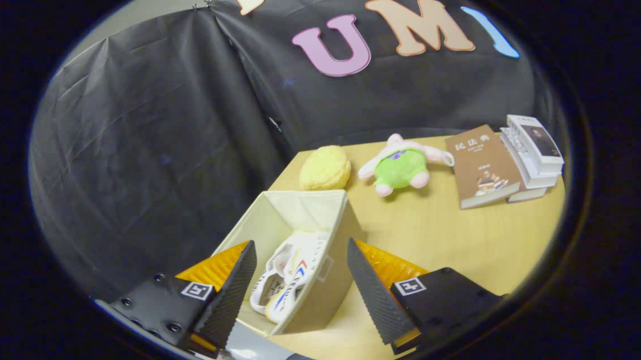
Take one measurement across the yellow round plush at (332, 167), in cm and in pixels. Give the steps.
True size ~ 14.5 cm
Edge pixels: (301, 167), (350, 167)
Apparent size = 350 - 301 = 49 px
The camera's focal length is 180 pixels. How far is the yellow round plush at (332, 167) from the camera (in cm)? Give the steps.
Distance = focal length * true size / apparent size = 180 * 14.5 / 49 = 53.3 cm
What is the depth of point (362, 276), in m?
0.098
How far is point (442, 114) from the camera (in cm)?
56.8
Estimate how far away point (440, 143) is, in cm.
50.3
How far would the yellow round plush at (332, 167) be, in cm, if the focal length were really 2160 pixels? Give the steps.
Distance = focal length * true size / apparent size = 2160 * 14.5 / 49 = 639.2 cm
